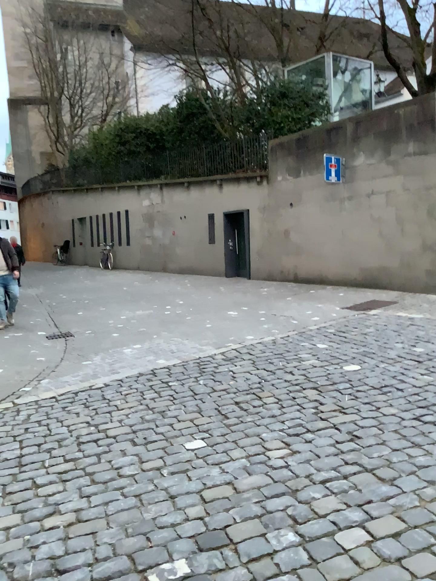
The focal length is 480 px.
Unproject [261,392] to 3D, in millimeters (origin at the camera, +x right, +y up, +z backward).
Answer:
(366, -901, -3996)

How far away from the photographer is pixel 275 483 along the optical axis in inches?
97.4

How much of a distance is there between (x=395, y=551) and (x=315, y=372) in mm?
2536

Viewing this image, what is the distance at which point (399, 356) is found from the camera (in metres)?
4.65

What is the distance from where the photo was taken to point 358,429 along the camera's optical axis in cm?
308

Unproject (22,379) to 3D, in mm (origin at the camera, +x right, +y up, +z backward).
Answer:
(-1968, -962, -4875)

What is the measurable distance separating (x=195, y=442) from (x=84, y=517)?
3.08 feet

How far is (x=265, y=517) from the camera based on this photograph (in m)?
2.17

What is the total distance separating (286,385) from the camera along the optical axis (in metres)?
4.10

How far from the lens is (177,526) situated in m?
2.17

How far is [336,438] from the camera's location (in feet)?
9.74

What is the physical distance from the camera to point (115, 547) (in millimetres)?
2062

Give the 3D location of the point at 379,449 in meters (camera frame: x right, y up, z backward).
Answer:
(0.93, -0.95, -2.76)

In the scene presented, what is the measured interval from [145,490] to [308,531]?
3.00ft

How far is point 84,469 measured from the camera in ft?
9.35

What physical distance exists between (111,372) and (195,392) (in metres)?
1.13
